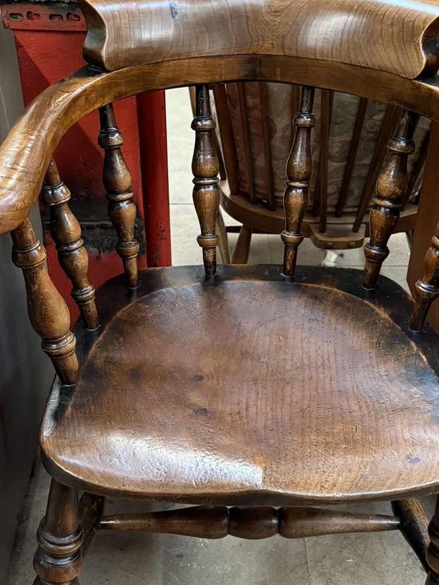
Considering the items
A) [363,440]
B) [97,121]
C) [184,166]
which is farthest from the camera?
[184,166]

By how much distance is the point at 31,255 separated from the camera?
87 cm

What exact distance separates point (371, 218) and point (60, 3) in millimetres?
528

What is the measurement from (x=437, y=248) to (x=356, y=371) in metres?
0.18

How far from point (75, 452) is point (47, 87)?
530 millimetres

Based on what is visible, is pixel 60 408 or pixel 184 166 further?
pixel 184 166

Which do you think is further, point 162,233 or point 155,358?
point 162,233

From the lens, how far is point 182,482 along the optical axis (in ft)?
2.79

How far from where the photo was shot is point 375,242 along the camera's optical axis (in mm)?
1150

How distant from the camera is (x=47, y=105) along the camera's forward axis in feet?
3.09

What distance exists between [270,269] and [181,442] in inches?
16.2

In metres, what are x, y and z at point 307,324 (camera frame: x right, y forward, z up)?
(0.12, 1.11, -0.04)

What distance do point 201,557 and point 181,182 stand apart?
1519 millimetres

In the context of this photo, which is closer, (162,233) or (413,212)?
(162,233)

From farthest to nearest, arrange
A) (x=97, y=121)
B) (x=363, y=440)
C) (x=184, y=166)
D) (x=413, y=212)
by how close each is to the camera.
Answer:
(x=184, y=166)
(x=413, y=212)
(x=97, y=121)
(x=363, y=440)

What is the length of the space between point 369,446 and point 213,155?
18.7 inches

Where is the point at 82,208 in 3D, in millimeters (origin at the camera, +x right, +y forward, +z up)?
(-219, 1331, 133)

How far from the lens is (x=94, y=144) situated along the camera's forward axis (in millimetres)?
1279

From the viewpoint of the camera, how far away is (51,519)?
0.97 meters

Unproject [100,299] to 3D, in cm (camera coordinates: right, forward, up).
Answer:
(-17, 115, -1)

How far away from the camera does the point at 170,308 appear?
1.14m

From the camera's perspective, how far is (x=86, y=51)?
103 cm

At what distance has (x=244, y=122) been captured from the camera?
1725 millimetres
